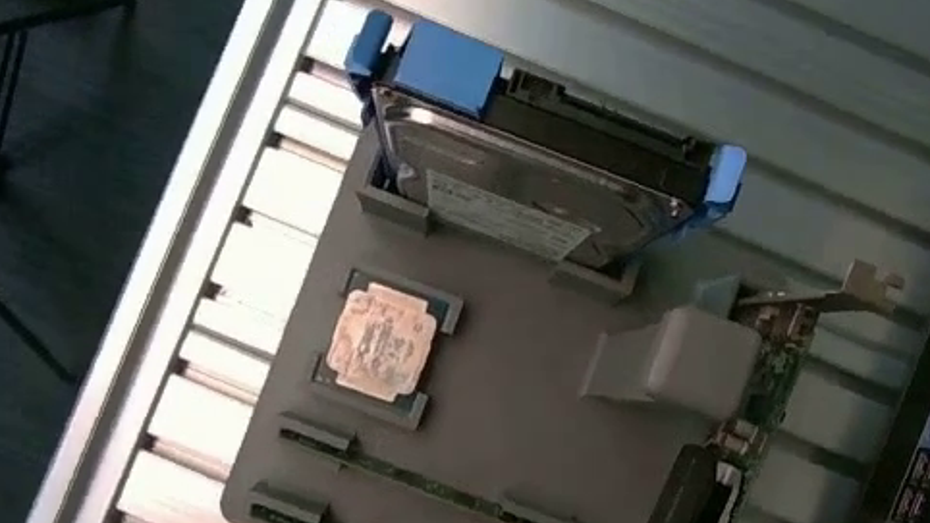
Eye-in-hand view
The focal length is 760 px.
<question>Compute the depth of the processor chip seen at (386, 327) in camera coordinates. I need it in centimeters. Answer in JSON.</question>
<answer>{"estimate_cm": 34.7}</answer>
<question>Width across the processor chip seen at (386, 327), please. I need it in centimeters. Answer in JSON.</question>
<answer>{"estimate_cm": 4.4}</answer>
